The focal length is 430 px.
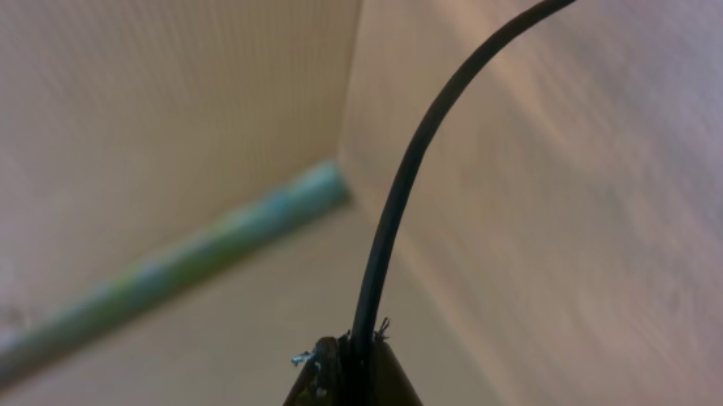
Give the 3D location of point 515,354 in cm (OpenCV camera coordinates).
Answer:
(16.3, 16.0, 44.4)

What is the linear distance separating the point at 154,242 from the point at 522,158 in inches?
19.46

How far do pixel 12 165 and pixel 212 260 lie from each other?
29.9 cm

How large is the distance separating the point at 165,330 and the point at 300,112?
1.181 feet

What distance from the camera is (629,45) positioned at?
0.208 m

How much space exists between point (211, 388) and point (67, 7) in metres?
0.456

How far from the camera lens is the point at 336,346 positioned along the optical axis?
8.6 centimetres

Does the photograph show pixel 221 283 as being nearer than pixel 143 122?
No

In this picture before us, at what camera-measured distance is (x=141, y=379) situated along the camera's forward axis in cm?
56.3

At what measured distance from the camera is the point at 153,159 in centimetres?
43.7

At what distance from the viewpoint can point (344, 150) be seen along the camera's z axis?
1.841 ft

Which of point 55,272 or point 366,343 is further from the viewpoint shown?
point 55,272

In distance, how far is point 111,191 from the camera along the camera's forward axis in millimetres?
444

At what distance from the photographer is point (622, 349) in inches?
12.23

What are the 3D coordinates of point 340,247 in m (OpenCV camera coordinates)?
(-0.030, 0.065, 0.621)

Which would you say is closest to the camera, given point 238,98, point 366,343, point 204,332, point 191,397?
point 366,343

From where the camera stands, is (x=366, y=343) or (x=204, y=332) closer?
(x=366, y=343)

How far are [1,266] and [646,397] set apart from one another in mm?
634

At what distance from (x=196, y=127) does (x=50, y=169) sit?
13.0 cm

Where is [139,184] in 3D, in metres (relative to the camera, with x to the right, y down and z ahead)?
(-0.240, -0.020, 0.458)

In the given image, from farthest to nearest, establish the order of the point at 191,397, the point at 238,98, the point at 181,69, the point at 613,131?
1. the point at 191,397
2. the point at 238,98
3. the point at 181,69
4. the point at 613,131

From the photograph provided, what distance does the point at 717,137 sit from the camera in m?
0.196

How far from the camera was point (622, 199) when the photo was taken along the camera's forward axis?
0.828 feet
